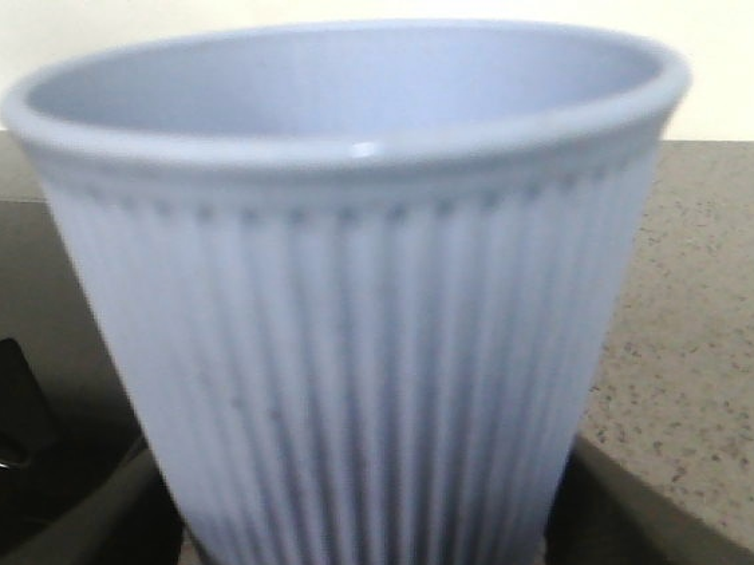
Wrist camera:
Question: Is the light blue ribbed cup located at (346, 234) positioned less than 4.5 cm from the arm's fingertips?
Options: No | Yes
Answer: No

